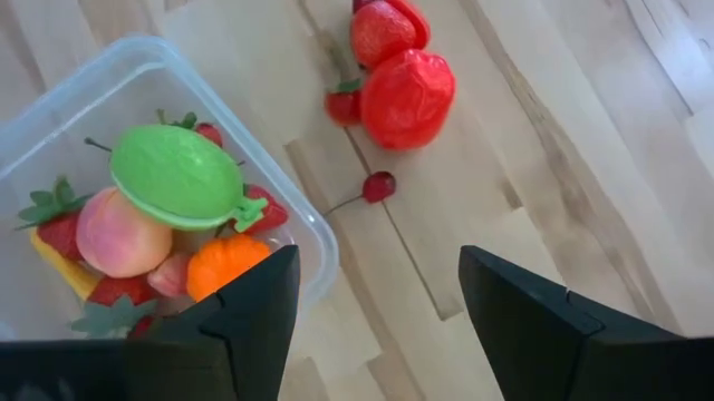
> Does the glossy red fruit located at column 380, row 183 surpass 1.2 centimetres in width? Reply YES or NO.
YES
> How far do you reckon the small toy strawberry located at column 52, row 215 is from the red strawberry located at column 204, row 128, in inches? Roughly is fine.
Approximately 4 inches.
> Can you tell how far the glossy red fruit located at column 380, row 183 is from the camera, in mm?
The glossy red fruit located at column 380, row 183 sits about 234 millimetres away.
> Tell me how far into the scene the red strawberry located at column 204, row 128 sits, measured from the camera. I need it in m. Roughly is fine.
About 0.22 metres.
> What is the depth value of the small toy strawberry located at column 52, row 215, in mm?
About 215 millimetres.
